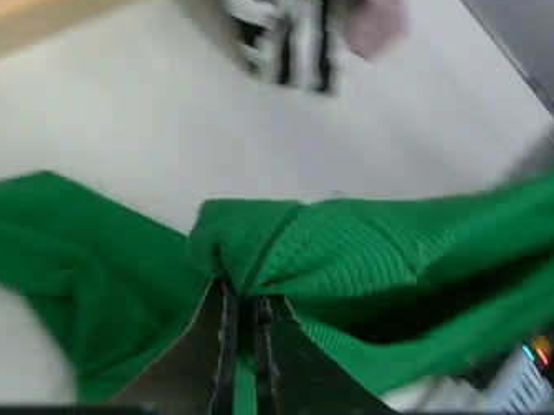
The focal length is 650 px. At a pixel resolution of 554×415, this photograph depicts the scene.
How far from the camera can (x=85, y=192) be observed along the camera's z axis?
422mm

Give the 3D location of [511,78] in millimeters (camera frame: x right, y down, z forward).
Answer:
(257, -141, 712)

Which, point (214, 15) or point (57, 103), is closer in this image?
point (57, 103)

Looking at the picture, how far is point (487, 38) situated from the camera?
0.717 metres

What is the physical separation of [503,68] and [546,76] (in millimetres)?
79

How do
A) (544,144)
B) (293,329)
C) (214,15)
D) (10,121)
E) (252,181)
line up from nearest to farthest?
(293,329) → (10,121) → (252,181) → (214,15) → (544,144)

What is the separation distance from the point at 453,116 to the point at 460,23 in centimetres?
12.5

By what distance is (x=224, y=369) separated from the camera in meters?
0.092

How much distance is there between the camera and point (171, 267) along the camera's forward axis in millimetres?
424

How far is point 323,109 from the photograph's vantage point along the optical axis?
0.571 m

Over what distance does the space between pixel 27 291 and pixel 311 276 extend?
304 millimetres

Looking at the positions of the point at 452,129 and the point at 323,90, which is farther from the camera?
the point at 452,129

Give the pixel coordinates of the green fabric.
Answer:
[275, 243]

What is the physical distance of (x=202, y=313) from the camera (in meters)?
0.116

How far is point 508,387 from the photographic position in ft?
1.790

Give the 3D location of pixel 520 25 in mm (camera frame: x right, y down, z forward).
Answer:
(293, -220, 783)

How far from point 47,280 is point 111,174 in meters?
0.098

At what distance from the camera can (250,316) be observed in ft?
0.394
